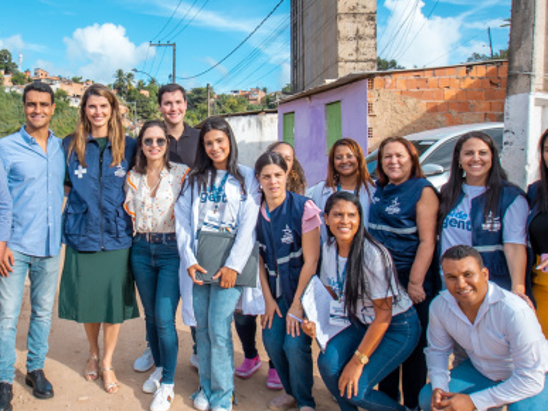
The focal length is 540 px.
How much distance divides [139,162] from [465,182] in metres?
1.99

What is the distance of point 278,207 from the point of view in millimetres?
3438

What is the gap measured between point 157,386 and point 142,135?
1.67 meters

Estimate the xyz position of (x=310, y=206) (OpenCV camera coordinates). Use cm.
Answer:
(20, 0, 335)

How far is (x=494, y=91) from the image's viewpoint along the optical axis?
11.3 meters

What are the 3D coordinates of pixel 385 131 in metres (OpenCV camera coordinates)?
(2.12, -1.51, 11.22)

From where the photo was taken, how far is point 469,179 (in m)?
3.32

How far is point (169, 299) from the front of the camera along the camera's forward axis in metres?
3.48

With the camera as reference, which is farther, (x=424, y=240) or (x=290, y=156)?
(x=290, y=156)

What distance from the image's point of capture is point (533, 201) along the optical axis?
319cm

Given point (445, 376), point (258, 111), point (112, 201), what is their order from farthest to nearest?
point (258, 111), point (112, 201), point (445, 376)

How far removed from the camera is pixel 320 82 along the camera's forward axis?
1417 centimetres

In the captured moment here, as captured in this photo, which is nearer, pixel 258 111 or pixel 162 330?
pixel 162 330

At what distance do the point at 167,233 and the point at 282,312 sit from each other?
0.87 m

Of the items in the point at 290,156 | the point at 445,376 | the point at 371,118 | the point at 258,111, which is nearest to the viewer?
the point at 445,376

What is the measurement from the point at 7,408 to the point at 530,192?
3.29 meters

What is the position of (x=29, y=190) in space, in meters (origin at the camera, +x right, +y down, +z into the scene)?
(-1.60, -0.09, 3.30)

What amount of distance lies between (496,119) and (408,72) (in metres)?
1.95

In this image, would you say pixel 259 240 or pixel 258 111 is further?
pixel 258 111

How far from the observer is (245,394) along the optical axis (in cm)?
375

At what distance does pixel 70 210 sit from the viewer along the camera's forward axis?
137 inches

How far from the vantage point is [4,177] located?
10.3ft

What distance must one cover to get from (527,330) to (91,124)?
272cm
